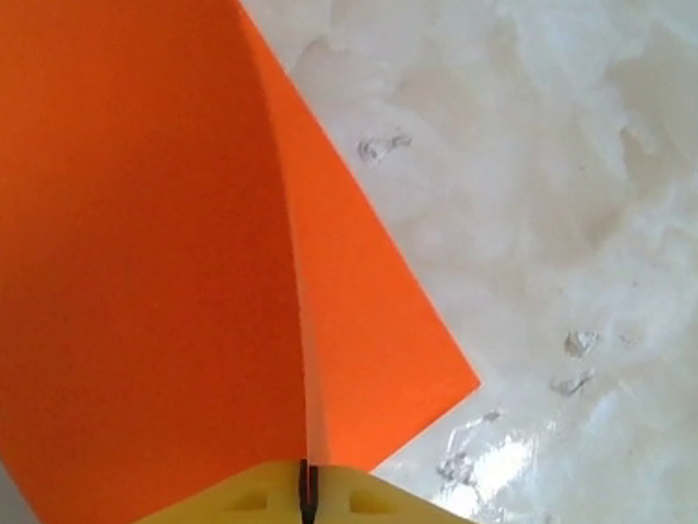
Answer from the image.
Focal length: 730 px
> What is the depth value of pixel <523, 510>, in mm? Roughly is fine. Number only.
178
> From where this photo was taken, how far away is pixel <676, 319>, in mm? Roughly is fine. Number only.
200
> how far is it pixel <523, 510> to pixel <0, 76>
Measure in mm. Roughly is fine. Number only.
154
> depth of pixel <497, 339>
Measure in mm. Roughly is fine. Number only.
182
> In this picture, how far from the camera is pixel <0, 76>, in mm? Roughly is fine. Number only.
150
